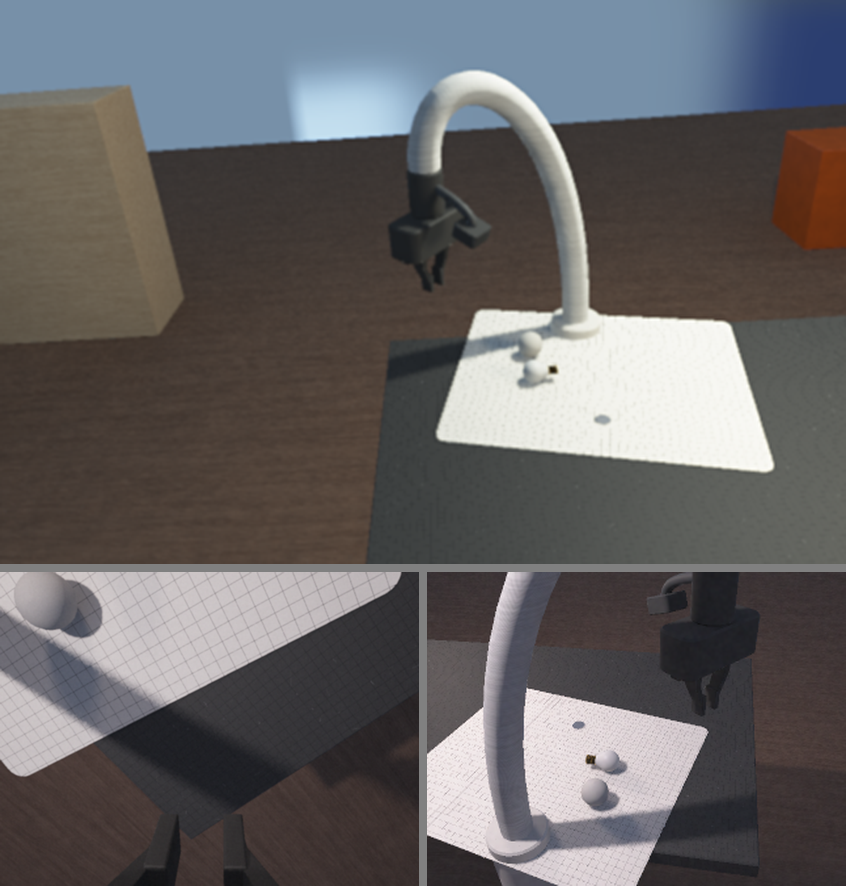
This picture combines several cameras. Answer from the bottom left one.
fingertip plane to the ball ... 4.9 inches
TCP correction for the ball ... 4.6 inches left, 3.8 inches up
